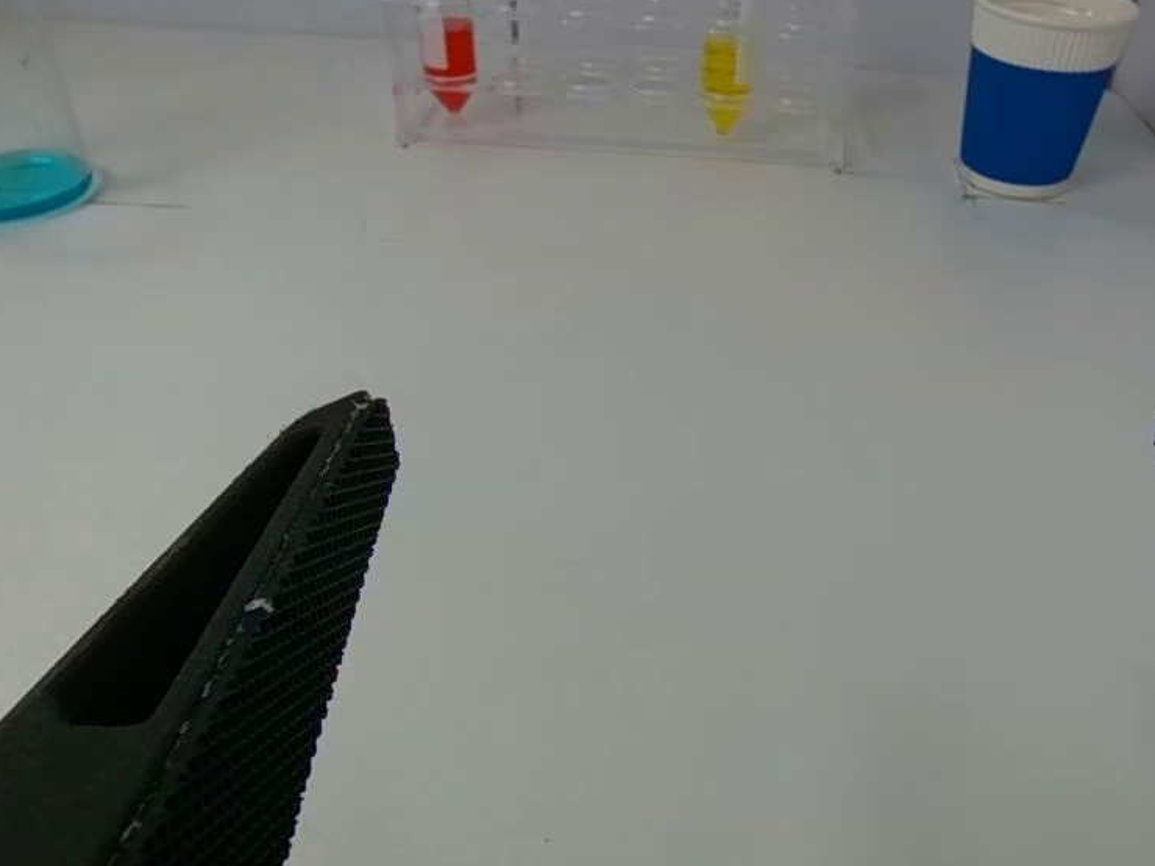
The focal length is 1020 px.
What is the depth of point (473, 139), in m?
0.537
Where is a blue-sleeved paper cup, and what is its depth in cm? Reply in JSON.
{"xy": [1048, 33], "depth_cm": 45.9}
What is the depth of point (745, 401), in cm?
36.3
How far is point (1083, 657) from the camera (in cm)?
27.6
